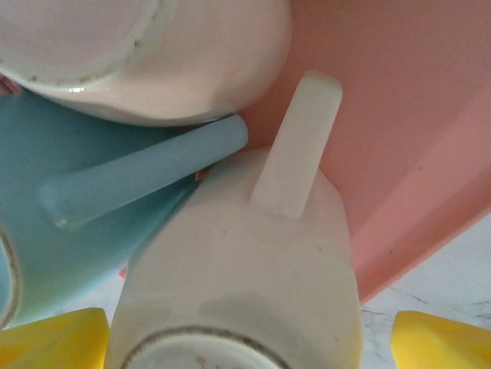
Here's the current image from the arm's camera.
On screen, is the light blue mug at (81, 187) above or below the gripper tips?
above
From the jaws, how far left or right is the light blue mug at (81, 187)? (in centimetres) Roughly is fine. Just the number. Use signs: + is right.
-5
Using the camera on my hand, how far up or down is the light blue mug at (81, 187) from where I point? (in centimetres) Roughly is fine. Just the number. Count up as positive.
4
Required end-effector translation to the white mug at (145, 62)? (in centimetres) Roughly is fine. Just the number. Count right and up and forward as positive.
[-2, 7, 0]
